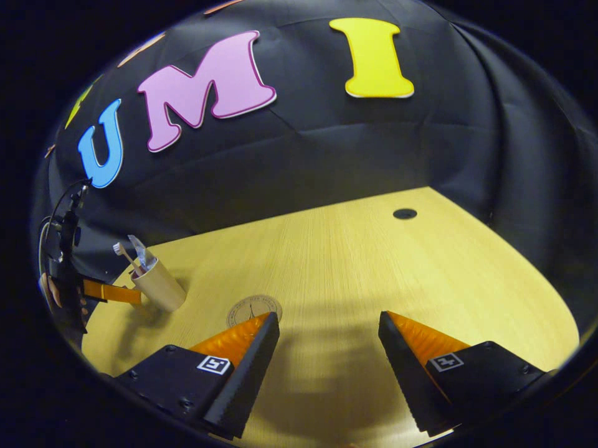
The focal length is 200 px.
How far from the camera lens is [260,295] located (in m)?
0.28

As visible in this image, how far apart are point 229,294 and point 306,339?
0.17 meters

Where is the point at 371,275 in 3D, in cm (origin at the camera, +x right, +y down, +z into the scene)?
(9.9, 8.2, 25.5)

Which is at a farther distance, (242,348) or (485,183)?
(485,183)

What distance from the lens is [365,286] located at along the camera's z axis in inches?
9.43

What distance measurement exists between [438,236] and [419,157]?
0.887ft

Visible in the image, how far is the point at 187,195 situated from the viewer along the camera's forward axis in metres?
0.52

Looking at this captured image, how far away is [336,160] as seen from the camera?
1.466ft

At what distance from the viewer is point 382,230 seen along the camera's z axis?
0.35 m

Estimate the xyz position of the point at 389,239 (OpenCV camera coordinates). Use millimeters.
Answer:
(153, 30, 317)

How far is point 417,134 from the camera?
0.38 metres

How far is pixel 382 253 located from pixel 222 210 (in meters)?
0.45

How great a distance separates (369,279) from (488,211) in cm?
51.2

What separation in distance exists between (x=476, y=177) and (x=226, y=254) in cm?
70.7

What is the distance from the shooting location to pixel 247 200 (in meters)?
0.53

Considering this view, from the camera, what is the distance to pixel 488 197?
38.7 cm

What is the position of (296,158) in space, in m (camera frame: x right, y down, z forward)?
(-0.010, -0.175, 0.449)

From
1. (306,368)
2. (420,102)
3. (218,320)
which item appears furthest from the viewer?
(420,102)

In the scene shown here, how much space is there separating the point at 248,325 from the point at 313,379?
0.340ft

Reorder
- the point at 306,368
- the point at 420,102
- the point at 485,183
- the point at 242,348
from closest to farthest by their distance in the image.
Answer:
the point at 242,348
the point at 306,368
the point at 420,102
the point at 485,183

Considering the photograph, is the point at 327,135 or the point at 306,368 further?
the point at 327,135

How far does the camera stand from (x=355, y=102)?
35.4 centimetres

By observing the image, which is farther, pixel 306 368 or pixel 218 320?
pixel 218 320
